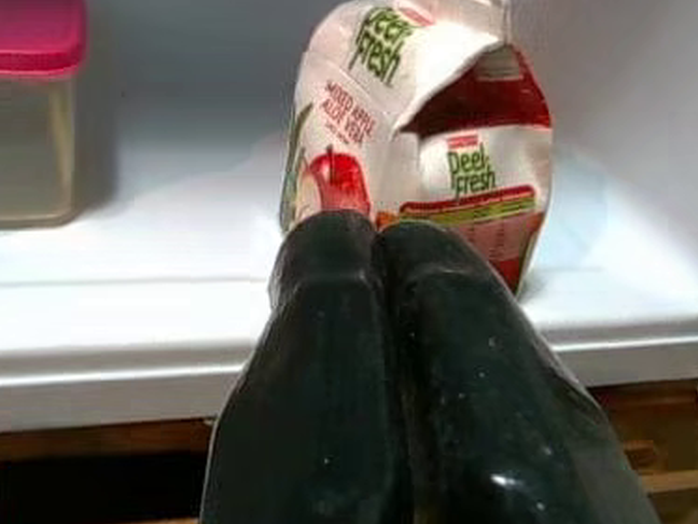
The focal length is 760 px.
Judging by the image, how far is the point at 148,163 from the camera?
0.984 ft

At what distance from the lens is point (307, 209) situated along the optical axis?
249 millimetres

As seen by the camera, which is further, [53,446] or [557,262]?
[557,262]

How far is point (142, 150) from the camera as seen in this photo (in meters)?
0.306

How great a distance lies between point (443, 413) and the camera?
6.3cm

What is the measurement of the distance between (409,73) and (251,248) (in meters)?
0.093

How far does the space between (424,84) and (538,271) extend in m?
0.112

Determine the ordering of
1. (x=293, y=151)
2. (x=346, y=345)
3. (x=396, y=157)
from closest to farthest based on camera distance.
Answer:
1. (x=346, y=345)
2. (x=396, y=157)
3. (x=293, y=151)

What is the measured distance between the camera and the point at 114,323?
0.749ft

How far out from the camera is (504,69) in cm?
21.1

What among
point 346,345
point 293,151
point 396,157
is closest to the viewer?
point 346,345

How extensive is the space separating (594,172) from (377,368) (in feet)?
1.004

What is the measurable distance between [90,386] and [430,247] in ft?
0.556

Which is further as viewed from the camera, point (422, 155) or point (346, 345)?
point (422, 155)

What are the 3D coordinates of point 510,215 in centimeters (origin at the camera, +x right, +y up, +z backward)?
(4.9, 1.5, -23.3)

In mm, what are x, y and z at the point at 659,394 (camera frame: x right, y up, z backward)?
(120, -51, -305)

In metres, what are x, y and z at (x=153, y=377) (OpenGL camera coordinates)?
(-0.059, -0.035, -0.228)

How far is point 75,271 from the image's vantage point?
243 millimetres

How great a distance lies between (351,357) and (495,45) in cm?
15.6

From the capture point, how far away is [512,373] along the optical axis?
0.064 meters

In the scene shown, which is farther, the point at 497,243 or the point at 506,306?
the point at 497,243

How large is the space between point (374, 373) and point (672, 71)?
0.287 m

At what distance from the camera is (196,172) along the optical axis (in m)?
0.301
